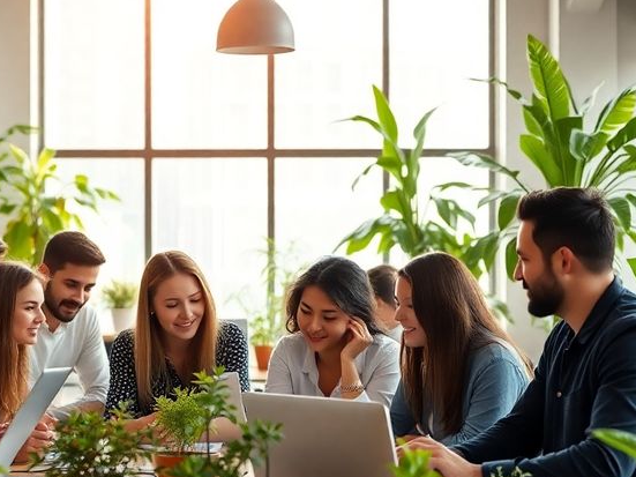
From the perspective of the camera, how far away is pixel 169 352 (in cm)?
385

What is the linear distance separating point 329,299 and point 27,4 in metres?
4.90

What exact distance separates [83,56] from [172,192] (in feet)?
3.62

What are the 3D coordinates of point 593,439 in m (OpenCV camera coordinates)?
(0.54, 0.39, 2.41)

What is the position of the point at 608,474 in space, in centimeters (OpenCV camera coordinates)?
(56, 45, 236)

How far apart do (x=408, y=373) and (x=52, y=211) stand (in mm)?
4312

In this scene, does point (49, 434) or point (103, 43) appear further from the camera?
point (103, 43)

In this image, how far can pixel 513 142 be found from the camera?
7.75 m

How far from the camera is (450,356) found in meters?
3.23

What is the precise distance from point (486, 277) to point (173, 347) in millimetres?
4309

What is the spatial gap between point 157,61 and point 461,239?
235 cm

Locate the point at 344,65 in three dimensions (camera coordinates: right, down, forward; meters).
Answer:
(0.18, -1.17, 8.17)

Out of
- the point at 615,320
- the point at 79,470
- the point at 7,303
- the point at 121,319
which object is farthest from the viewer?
the point at 121,319

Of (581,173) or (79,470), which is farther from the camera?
(581,173)

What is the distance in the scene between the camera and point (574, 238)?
2637mm

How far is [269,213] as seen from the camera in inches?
320

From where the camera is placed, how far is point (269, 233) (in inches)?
320

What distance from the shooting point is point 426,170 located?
8.13m

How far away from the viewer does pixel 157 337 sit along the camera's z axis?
3814 mm

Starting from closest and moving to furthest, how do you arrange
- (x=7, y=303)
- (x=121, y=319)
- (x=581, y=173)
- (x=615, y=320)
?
(x=615, y=320)
(x=7, y=303)
(x=581, y=173)
(x=121, y=319)

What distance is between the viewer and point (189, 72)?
26.7 feet

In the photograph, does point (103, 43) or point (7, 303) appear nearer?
point (7, 303)

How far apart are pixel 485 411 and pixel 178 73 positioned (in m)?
5.44
